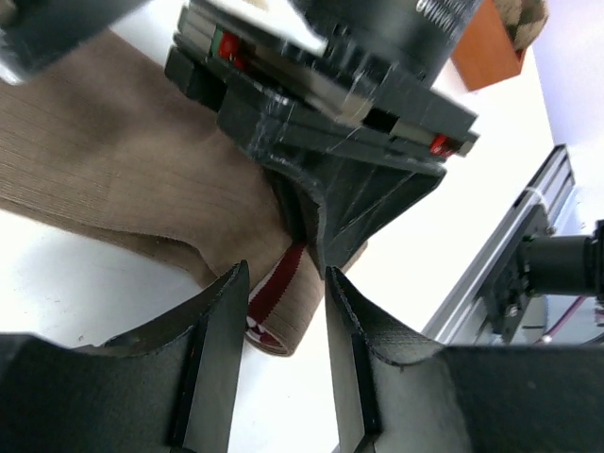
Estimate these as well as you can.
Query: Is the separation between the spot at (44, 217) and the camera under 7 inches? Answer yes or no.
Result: yes
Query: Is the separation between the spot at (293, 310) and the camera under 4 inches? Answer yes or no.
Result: no
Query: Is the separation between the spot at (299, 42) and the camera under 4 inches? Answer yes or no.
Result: yes
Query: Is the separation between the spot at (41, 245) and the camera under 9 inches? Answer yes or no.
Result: yes
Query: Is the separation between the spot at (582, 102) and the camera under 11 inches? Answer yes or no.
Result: no
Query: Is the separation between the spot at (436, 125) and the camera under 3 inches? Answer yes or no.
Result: no
